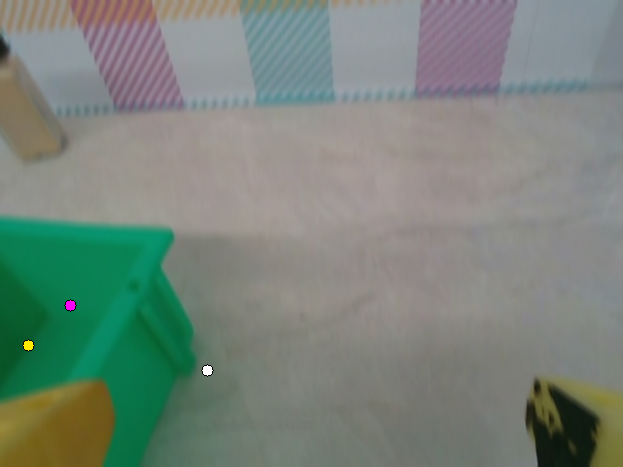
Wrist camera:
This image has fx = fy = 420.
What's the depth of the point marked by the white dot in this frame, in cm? About 23.3 centimeters.
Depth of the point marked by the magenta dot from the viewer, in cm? About 25.6 centimeters.
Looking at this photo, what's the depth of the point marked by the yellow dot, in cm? About 25.2 centimeters.
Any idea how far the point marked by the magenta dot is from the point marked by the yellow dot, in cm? About 3.4 centimeters.
